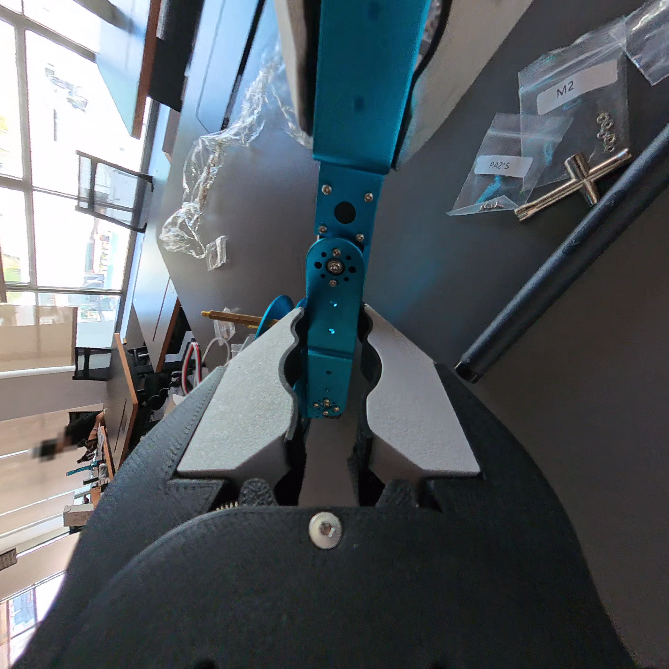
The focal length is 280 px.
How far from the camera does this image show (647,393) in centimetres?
12.9

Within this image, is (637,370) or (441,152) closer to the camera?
(637,370)

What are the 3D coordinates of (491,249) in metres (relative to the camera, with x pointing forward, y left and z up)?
(0.169, -0.095, 0.051)

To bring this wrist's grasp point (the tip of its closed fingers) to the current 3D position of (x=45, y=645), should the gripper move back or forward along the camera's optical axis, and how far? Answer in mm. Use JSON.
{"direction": "back", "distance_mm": 111}

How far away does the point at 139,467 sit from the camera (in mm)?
65

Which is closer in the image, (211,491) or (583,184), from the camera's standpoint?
(211,491)

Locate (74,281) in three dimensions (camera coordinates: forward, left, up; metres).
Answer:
(3.419, 3.169, 0.643)

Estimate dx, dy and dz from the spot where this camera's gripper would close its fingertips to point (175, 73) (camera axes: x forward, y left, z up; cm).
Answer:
(79.0, 53.5, 86.3)

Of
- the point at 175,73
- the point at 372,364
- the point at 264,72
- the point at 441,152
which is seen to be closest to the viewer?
the point at 372,364

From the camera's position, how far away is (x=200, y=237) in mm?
442

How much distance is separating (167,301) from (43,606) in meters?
6.40

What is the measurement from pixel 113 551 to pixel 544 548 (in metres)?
0.08

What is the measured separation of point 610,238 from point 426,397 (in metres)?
0.12

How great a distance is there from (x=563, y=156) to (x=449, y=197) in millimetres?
58

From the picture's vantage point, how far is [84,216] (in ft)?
9.94

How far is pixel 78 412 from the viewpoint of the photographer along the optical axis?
364.7 cm

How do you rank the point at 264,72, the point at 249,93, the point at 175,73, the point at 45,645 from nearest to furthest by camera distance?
the point at 45,645
the point at 264,72
the point at 249,93
the point at 175,73

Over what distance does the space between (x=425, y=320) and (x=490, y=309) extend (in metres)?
0.04

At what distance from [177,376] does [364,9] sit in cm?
324.8

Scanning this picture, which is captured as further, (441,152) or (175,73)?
(175,73)

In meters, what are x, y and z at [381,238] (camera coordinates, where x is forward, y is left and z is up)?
(0.221, -0.037, 0.075)

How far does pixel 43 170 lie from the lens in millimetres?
2579

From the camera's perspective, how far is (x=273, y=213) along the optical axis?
0.31 metres

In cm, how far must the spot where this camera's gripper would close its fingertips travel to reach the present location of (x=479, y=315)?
9.4

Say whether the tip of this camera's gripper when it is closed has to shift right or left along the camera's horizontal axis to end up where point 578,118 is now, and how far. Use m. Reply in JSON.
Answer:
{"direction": "right", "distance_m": 0.121}

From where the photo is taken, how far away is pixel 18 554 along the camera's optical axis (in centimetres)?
443.0

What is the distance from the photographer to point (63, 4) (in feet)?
6.64
